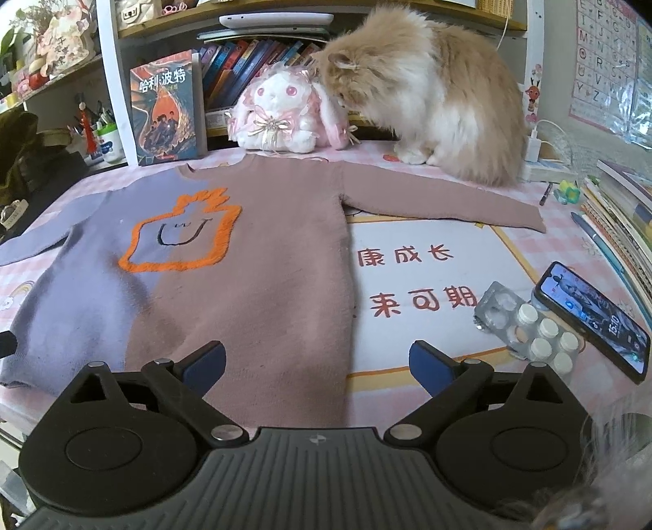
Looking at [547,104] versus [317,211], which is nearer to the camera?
[317,211]

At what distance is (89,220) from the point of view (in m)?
0.370

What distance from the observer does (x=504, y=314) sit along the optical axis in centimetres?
22.2

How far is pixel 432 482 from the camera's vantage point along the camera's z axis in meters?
0.041

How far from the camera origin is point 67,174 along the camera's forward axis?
543 mm

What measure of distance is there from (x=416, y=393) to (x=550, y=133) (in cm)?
66.2

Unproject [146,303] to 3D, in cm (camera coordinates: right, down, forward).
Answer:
(-15.3, 2.9, 24.5)

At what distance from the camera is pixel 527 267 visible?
10.60 inches

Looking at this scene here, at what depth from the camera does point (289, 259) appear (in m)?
0.286

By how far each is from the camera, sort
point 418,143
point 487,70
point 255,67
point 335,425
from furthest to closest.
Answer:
point 255,67 → point 418,143 → point 487,70 → point 335,425

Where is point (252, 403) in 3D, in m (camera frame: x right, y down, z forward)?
(-0.040, 0.084, 0.179)

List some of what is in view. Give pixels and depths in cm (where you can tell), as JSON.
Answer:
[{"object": "pink sleeve", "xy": [448, 204], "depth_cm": 35.8}, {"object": "sweater", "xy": [253, 277], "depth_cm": 26.7}, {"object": "plush rabbit", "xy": [281, 118], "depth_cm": 48.9}, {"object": "fluffy cat", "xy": [440, 94], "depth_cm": 35.4}, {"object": "phone", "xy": [591, 318]}, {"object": "book", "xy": [167, 106], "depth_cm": 49.5}]

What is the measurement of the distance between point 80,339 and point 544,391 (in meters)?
0.319

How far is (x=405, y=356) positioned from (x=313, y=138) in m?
0.426

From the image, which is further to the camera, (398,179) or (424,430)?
(398,179)

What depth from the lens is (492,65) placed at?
1.117 feet

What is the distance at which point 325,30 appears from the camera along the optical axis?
18.00 inches

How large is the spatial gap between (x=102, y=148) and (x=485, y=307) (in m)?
0.871
